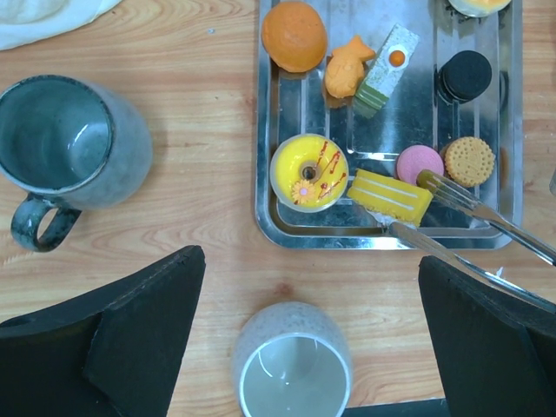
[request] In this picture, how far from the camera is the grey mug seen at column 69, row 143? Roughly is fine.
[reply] Approx. 34 cm
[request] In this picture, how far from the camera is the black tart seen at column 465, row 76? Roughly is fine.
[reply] Approx. 34 cm
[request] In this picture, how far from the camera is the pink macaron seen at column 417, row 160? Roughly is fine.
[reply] Approx. 34 cm
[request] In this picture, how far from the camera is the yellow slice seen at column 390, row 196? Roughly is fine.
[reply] Approx. 32 cm
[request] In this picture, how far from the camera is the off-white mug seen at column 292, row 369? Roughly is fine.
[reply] Approx. 34 cm
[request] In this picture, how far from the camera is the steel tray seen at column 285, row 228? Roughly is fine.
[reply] Approx. 35 cm
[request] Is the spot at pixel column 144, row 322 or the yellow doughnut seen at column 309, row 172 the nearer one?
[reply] The spot at pixel column 144, row 322
